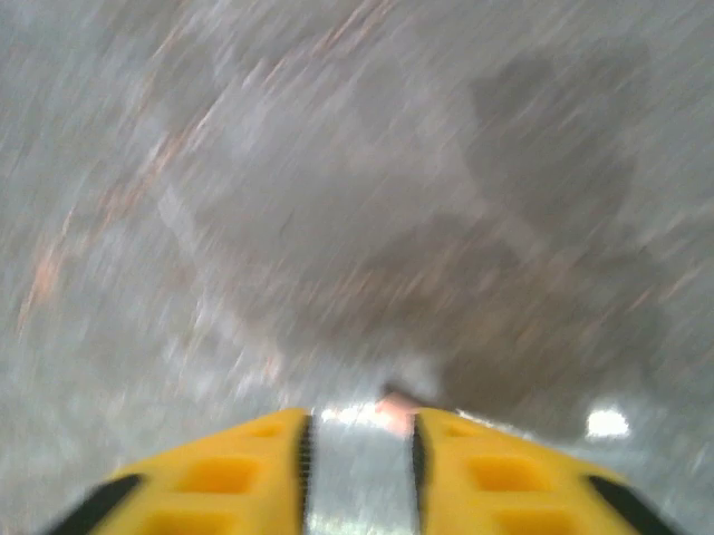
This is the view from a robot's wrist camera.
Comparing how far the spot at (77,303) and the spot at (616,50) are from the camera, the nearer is the spot at (616,50).
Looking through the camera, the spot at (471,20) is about 75 mm away.
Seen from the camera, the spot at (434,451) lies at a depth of 71 mm.
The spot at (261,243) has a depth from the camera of 104 mm.
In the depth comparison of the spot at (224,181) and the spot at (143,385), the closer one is the spot at (224,181).
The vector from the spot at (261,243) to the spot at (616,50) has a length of 79 mm.
